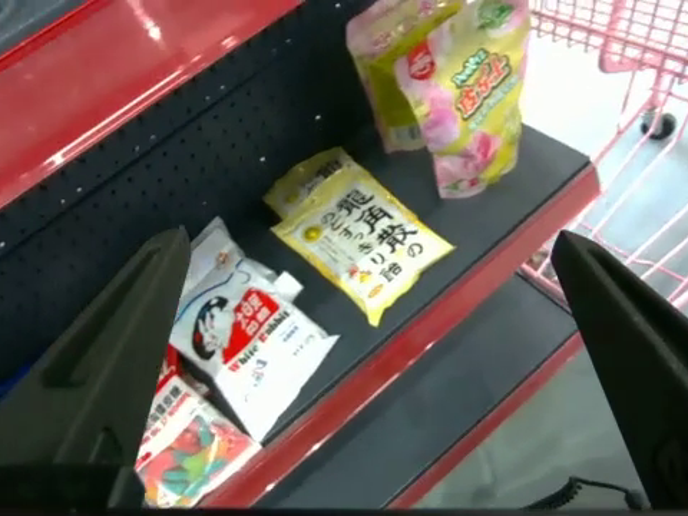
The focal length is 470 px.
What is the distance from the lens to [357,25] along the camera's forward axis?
0.527 meters

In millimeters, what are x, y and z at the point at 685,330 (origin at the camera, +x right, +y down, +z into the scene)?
(65, 14, 91)

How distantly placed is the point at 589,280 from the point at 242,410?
455 millimetres

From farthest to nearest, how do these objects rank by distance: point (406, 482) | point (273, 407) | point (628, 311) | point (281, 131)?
point (406, 482)
point (281, 131)
point (273, 407)
point (628, 311)

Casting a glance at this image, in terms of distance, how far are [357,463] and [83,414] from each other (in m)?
0.839

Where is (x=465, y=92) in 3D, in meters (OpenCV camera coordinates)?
(0.128, -0.175, 0.506)

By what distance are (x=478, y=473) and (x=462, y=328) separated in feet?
0.890

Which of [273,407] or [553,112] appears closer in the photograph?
[273,407]

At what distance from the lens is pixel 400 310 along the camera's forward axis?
537 mm

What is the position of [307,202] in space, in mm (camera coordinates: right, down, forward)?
(-48, -71, 625)

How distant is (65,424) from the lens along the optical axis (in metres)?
0.071

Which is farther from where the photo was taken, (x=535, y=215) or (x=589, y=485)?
(x=589, y=485)

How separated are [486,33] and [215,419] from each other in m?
0.497

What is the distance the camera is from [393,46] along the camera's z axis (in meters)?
0.552

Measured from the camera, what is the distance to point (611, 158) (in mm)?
1128

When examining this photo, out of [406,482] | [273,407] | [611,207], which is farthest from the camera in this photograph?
[611,207]

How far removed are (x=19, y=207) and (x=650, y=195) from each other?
118.4 centimetres

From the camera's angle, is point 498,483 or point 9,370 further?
point 498,483

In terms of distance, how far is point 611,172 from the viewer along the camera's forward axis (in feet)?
3.661

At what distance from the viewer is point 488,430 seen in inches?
33.60

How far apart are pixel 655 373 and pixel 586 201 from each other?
0.583 meters

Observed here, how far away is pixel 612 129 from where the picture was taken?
3.743 ft

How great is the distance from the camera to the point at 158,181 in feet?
1.896
